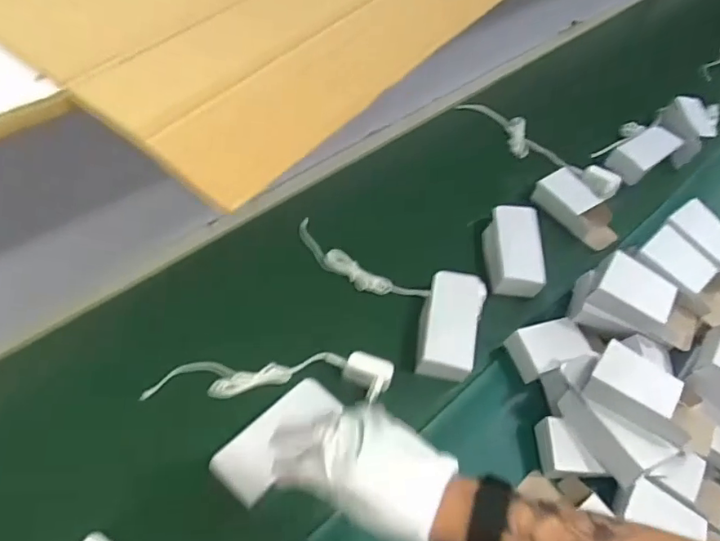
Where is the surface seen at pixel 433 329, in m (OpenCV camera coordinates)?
(0.098, 0.079, 0.735)

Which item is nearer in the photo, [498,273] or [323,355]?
[323,355]

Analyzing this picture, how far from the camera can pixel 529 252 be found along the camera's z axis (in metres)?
0.82

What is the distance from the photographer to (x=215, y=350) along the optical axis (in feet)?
2.62

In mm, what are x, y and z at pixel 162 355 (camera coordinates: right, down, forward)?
(-280, 119, 779)

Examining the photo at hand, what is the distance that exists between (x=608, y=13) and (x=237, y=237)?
114.5 centimetres

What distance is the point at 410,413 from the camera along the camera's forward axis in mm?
723

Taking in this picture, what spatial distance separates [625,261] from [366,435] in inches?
17.23

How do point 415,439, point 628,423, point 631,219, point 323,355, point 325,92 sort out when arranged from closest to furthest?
point 325,92 → point 415,439 → point 628,423 → point 323,355 → point 631,219

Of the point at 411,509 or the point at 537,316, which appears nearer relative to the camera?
the point at 411,509

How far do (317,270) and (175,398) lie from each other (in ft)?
0.88

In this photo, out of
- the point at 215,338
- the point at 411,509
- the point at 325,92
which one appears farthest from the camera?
the point at 215,338

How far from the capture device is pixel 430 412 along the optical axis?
724mm

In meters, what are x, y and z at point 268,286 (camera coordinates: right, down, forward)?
(-0.136, 0.024, 0.826)

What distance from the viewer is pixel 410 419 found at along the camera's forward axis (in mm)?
718

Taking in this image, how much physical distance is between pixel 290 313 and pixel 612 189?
580 millimetres

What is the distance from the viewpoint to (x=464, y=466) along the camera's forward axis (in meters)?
0.69

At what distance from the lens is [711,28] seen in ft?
5.29

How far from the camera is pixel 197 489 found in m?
0.74

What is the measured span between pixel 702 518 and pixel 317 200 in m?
0.65

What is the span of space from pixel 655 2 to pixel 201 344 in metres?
1.64

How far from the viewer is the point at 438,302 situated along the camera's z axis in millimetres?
751

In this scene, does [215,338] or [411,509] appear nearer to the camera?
[411,509]
